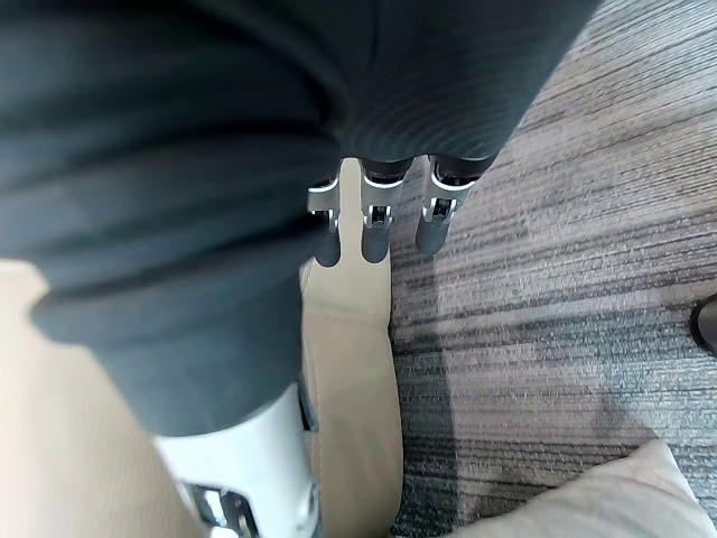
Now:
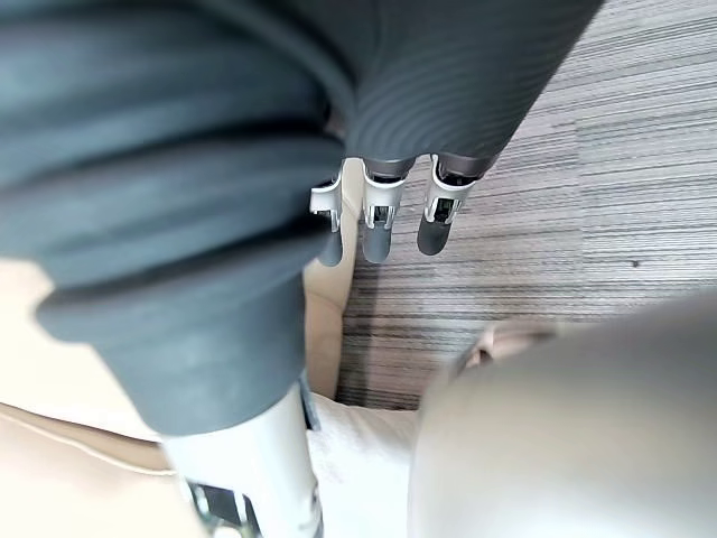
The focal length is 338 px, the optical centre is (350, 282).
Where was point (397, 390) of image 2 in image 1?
[502, 445]
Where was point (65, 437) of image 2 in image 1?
out of view
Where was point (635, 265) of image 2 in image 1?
out of view
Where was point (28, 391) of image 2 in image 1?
out of view
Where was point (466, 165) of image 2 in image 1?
on the gripper
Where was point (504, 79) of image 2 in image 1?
on the gripper
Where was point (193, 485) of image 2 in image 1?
on the gripper
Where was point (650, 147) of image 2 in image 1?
out of view
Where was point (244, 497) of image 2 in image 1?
moved
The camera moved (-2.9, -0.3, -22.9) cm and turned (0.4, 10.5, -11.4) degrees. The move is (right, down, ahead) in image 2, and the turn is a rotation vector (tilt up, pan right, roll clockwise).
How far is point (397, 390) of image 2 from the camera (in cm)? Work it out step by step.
In image 1: (502, 445)
Lens distortion: small
Corrected for the turn = (502, 445) rotated by (-0.4, -10.5, 11.4) degrees = (400, 459)
Shift in y = 459 - 390 = 69 px
Pixels from centre = 459 - 282 = 177 px
Depth = (focal length · move down - pixels from centre · move ahead) / shift = (338 · (-0.3) - 177 · (-22.9)) / 69 = (-101.4 - (-4053.3)) / 69 = 3951.9 / 69 = 57.3 cm
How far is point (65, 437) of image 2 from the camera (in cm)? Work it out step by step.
In image 1: out of view, so can't triangulate
Depth by eye ≈ 31.4 cm
